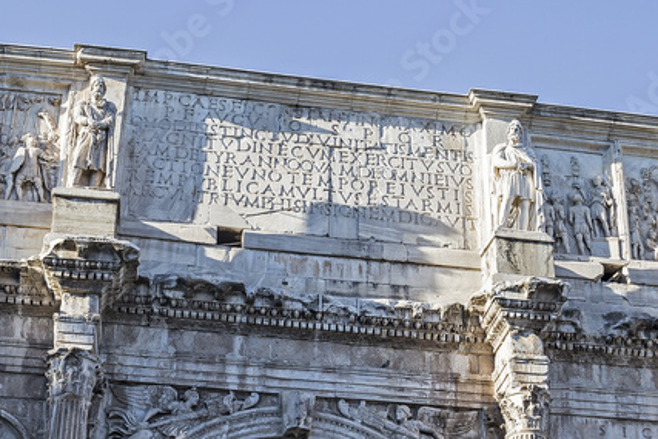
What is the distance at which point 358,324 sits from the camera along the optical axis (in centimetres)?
1462

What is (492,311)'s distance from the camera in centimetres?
1441

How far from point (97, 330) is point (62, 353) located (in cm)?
54

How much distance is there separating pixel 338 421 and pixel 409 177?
3.74 meters

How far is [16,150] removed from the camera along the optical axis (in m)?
15.4

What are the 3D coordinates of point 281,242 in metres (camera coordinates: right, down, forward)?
(-0.61, 0.30, 15.32)

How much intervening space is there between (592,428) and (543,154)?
13.4 feet

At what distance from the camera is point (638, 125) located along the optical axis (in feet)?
56.0

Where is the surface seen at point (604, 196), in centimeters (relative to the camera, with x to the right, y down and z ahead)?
(377, -30, 1661)

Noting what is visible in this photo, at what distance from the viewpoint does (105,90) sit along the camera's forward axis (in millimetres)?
15838

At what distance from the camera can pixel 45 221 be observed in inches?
586

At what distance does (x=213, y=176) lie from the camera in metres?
15.8

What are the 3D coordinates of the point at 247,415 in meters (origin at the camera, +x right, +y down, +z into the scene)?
(-0.97, 2.32, 14.07)

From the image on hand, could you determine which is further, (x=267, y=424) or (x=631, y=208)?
(x=631, y=208)

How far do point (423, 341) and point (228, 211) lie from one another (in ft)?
9.88

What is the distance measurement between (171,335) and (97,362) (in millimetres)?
1269

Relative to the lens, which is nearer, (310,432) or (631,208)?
(310,432)

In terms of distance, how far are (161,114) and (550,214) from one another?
5396 mm

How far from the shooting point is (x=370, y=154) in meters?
16.4

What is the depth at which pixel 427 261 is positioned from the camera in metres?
15.5
